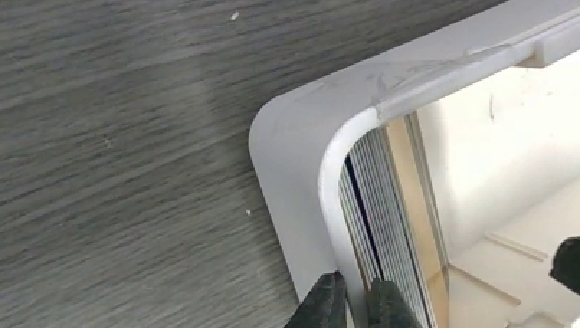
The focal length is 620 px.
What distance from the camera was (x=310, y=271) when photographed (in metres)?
0.172

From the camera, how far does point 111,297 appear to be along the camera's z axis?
0.179 metres

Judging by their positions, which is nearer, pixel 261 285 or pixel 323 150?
pixel 323 150

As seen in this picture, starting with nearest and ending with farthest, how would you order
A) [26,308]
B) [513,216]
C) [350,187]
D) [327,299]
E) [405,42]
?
[327,299] < [350,187] < [26,308] < [405,42] < [513,216]

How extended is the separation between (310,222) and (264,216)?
1.98 inches

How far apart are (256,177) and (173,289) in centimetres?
4.2

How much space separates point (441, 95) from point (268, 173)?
5.7 cm

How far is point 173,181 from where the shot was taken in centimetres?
18.2

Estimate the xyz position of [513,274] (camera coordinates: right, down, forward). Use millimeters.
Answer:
(81, 40, 216)

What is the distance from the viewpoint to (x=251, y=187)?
0.194 m

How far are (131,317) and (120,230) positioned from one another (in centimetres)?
2.6

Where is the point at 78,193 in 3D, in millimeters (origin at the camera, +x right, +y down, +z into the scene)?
(-55, 8, 171)

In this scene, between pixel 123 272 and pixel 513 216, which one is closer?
pixel 123 272

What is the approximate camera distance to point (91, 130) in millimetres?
170

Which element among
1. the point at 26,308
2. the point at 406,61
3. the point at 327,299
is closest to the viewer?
the point at 327,299

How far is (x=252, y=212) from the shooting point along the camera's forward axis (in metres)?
0.195

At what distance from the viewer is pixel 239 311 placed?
0.198 m

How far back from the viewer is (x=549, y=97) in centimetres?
24.3

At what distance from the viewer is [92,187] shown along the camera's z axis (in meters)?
0.172

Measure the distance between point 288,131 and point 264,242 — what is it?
0.170 ft

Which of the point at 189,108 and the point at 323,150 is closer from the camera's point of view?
the point at 323,150

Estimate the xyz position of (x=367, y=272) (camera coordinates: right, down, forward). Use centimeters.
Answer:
(1.9, 2.6, 14.7)
